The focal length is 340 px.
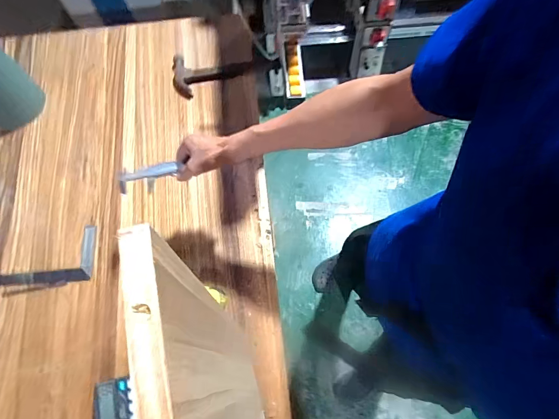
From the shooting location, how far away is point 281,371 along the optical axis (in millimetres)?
696

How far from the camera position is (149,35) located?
1040 millimetres

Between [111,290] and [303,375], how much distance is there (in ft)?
2.994

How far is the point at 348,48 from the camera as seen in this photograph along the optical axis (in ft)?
6.645

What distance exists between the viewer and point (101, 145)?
89.6 centimetres

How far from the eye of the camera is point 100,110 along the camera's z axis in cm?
94.1

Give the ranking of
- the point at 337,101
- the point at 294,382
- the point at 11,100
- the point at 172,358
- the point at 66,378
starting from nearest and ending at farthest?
the point at 337,101 < the point at 172,358 < the point at 66,378 < the point at 11,100 < the point at 294,382

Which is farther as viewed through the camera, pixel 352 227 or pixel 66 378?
pixel 352 227

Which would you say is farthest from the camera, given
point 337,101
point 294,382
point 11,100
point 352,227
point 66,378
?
point 352,227

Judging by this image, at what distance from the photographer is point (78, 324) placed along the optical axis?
0.735 meters

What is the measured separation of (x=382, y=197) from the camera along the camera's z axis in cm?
172.9

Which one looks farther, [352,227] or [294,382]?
[352,227]

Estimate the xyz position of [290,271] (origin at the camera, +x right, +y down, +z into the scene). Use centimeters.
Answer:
(5.0, 28.7, 155.2)

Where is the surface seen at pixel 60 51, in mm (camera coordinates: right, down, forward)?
(-615, -443, 992)

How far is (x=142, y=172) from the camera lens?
2.142 feet

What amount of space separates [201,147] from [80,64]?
665mm

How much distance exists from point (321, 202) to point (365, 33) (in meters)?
0.831

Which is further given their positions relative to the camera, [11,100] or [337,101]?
[11,100]

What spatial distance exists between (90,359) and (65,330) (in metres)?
0.084

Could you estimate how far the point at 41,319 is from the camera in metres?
0.735

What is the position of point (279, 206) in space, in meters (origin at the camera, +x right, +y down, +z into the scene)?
(0.001, -0.014, 1.656)

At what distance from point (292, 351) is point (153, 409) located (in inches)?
51.98

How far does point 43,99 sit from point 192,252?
611 millimetres
